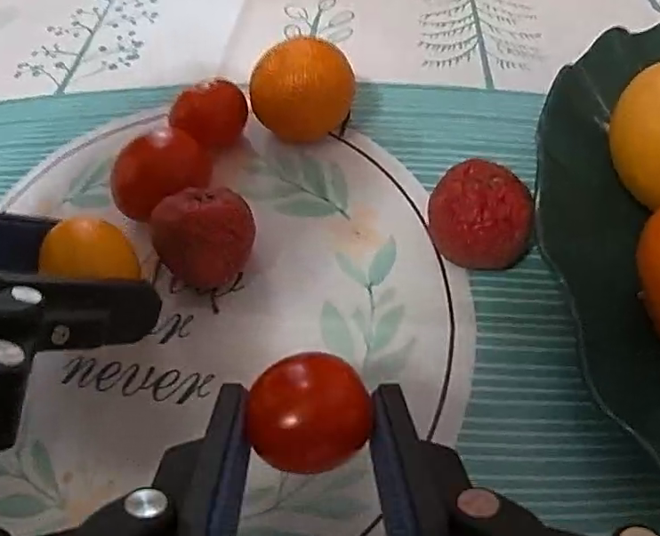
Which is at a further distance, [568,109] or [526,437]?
[568,109]

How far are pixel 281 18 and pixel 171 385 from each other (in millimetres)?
192

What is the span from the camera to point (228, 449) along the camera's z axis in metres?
0.098

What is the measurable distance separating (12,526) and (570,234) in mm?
195

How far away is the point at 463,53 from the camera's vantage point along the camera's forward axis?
0.231 meters

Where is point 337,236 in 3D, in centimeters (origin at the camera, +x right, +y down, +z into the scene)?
(0.3, -1.1, 18.4)

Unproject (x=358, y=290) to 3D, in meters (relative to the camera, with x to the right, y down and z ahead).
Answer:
(0.009, 0.007, 0.173)

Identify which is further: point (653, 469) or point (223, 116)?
point (223, 116)

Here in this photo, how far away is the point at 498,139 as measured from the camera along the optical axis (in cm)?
20.2

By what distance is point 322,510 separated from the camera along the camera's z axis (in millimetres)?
138

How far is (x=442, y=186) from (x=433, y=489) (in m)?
0.101

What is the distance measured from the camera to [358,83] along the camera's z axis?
224 millimetres

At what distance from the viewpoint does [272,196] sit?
195 millimetres

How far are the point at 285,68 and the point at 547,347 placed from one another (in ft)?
0.426

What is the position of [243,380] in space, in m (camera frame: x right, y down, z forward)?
(-0.026, 0.034, 0.160)

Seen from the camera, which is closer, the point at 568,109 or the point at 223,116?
the point at 568,109

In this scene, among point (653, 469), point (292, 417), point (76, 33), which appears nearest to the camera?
point (292, 417)

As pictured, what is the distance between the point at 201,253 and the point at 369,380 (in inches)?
2.46

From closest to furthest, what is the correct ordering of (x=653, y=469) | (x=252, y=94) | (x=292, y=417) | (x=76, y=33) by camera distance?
(x=292, y=417) → (x=653, y=469) → (x=252, y=94) → (x=76, y=33)

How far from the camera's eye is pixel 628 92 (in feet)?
0.514

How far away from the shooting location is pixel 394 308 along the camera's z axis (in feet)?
0.554

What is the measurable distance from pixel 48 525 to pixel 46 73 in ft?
0.763

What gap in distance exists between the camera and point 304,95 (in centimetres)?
18.4
